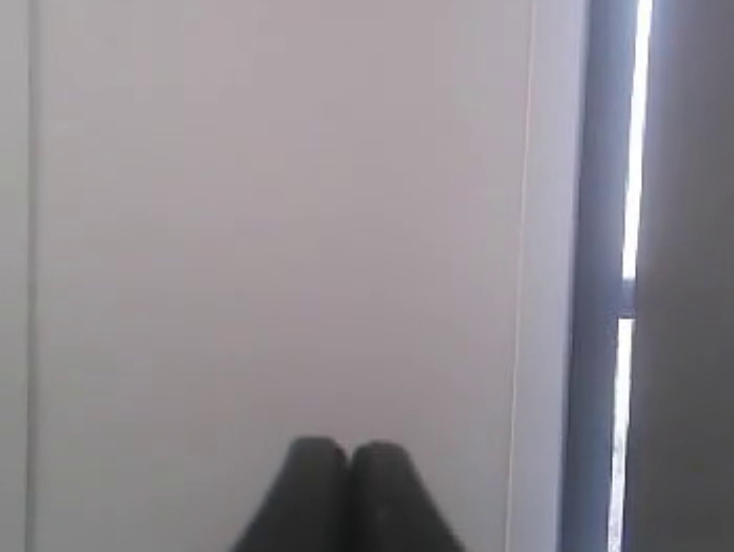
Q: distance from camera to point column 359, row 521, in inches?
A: 4.0 in
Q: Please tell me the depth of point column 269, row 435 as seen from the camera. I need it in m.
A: 0.913 m
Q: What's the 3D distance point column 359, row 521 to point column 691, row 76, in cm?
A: 84.8 cm
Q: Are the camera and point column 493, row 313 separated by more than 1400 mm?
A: no
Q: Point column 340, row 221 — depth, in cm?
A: 89.1 cm
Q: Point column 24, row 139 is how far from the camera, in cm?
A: 86.1 cm
